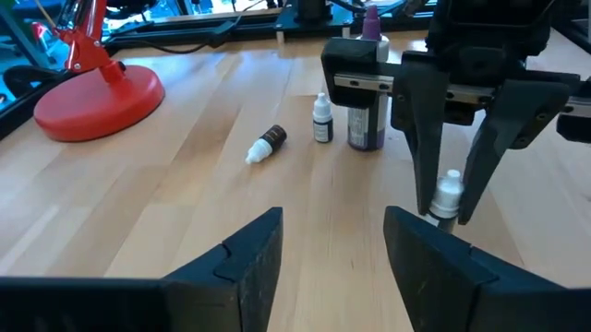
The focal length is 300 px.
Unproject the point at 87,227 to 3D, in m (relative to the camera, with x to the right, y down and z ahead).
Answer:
(-0.173, 0.047, 0.243)

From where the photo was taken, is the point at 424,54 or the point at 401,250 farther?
the point at 424,54

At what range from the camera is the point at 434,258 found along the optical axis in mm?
70

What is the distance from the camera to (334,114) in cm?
32.2

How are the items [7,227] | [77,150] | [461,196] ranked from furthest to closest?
[77,150], [7,227], [461,196]

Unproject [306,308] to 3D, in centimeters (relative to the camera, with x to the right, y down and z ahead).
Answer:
(0.5, 8.3, 17.9)

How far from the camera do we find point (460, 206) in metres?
0.159

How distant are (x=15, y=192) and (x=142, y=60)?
293mm

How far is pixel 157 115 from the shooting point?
36.1 cm

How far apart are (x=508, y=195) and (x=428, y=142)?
11.1cm

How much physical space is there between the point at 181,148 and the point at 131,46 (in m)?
0.355

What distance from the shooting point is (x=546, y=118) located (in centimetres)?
15.6

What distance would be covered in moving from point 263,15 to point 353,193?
0.444m

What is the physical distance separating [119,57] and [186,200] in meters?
0.407

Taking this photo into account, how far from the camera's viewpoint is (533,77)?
0.162m

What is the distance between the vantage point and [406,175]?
25.0 cm

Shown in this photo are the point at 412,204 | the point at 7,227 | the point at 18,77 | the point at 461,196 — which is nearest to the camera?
the point at 461,196

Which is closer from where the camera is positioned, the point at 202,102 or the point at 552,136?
the point at 552,136

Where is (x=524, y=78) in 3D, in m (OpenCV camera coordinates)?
(0.127, -0.051, 0.165)

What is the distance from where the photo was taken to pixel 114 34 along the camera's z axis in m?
0.540

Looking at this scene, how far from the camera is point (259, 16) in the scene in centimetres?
54.4

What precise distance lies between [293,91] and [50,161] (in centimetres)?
27.8
